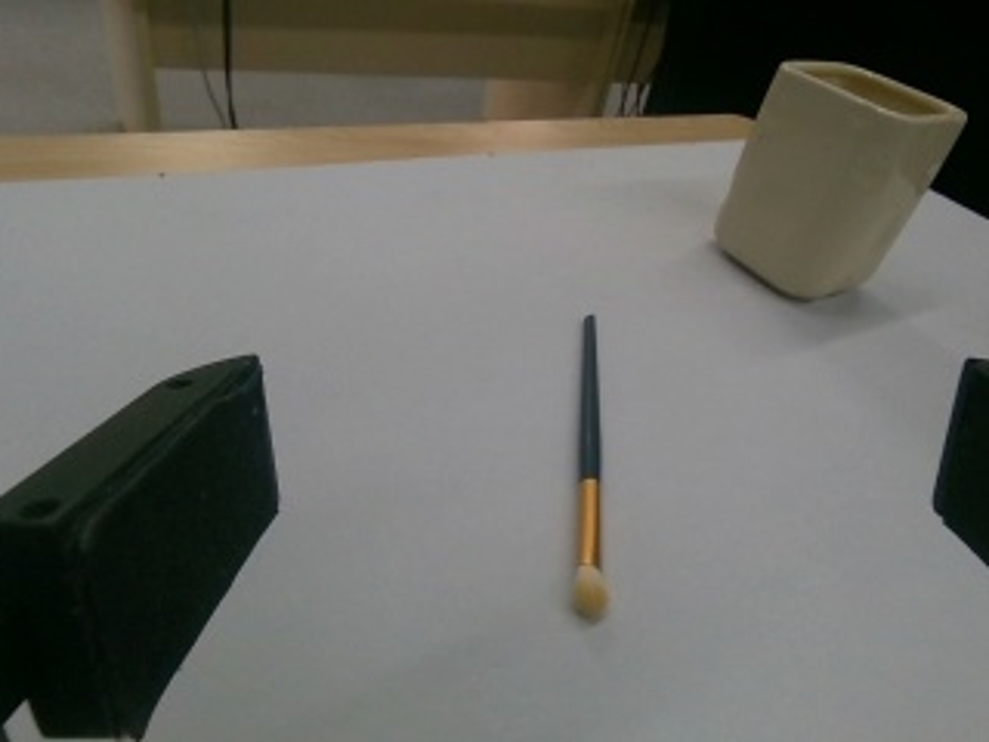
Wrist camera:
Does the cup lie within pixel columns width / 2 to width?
yes
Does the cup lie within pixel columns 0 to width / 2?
no
